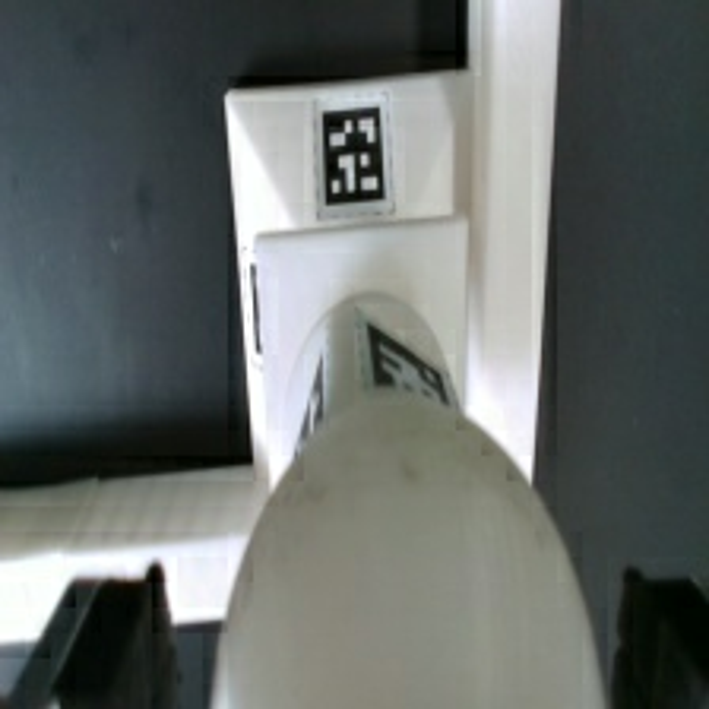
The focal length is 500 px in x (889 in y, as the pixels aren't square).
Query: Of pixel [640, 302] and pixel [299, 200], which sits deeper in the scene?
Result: pixel [640, 302]
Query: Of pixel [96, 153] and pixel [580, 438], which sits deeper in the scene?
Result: pixel [580, 438]
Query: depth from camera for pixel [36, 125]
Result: 18.0 cm
